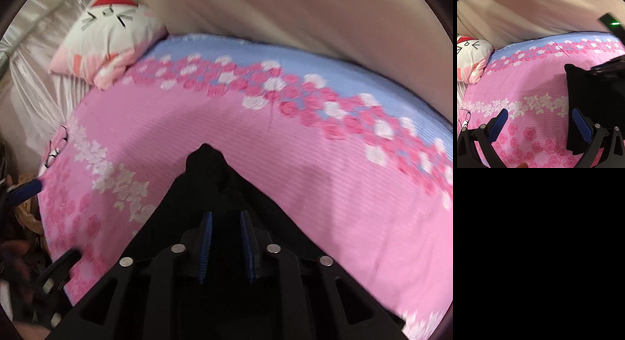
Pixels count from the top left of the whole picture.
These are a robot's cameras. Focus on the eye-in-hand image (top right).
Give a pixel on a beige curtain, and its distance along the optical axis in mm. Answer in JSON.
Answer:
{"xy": [540, 19], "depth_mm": 308}

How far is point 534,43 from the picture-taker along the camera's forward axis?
16.76 inches

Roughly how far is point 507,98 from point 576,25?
483mm

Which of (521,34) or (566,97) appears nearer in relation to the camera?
(566,97)

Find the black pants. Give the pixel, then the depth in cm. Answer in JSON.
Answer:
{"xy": [598, 102], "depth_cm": 14.6}

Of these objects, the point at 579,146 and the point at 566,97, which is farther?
the point at 566,97

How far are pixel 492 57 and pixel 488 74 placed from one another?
0.179 m

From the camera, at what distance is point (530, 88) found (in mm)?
259

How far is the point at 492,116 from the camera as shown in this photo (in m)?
0.236

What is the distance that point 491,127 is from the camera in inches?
2.56

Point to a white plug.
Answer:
[464, 124]

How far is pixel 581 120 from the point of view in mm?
74

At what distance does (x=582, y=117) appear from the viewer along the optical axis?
7.5cm

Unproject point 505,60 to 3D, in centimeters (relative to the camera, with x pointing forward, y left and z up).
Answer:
(40.8, 20.0, 13.3)

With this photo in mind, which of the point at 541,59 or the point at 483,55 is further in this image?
the point at 483,55

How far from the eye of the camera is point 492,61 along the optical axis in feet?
1.507

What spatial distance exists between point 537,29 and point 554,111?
426mm

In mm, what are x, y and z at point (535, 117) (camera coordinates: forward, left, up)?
(204, 14, -90)

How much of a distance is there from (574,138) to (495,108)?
269mm

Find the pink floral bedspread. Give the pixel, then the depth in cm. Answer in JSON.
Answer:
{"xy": [527, 84], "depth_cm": 27.3}

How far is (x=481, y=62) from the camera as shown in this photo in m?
0.396
